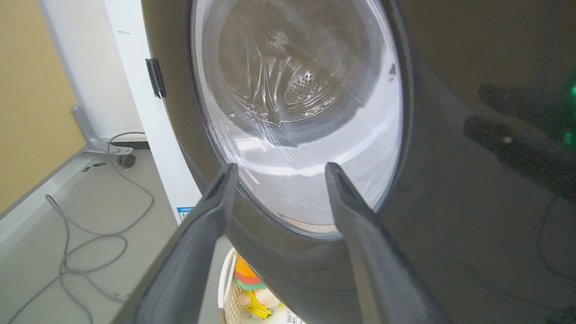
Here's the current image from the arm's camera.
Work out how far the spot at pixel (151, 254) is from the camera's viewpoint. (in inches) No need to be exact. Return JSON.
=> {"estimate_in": 24}
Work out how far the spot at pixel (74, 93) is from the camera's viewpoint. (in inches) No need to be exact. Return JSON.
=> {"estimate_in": 34}
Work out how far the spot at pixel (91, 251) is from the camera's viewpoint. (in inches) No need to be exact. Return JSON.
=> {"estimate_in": 24}
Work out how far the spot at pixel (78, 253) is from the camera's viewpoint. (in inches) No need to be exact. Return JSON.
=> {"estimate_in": 24}
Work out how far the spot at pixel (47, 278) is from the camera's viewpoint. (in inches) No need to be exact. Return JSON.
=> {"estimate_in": 21}
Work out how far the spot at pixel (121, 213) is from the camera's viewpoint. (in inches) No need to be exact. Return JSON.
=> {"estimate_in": 29}
